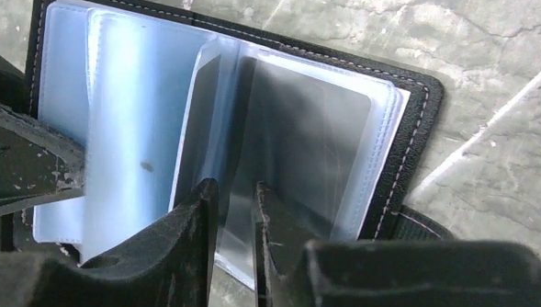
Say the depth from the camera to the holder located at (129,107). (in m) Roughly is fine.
0.13 m
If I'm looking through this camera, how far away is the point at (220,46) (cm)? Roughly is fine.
15 cm
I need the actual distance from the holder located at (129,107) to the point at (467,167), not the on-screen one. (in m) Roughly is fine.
0.11 m
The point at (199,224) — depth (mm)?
112 mm
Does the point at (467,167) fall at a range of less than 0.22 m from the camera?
Yes
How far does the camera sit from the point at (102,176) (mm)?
142 mm
